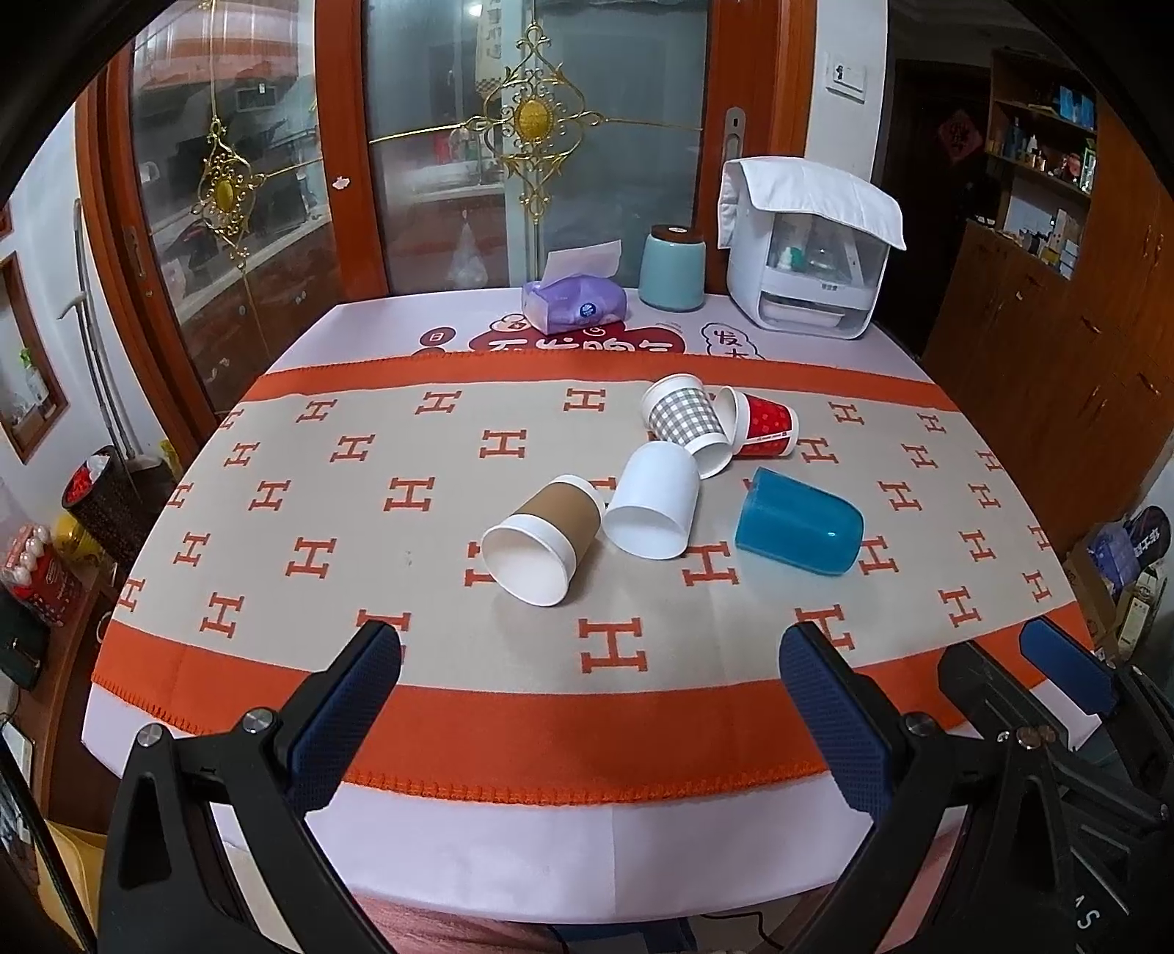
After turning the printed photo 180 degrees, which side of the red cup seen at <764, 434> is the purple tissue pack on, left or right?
right
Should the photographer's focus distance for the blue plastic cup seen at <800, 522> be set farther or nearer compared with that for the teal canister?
nearer
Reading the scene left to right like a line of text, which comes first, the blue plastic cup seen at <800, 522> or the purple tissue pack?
the purple tissue pack
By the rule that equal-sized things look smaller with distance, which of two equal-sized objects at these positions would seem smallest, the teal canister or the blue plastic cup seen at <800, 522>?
the teal canister
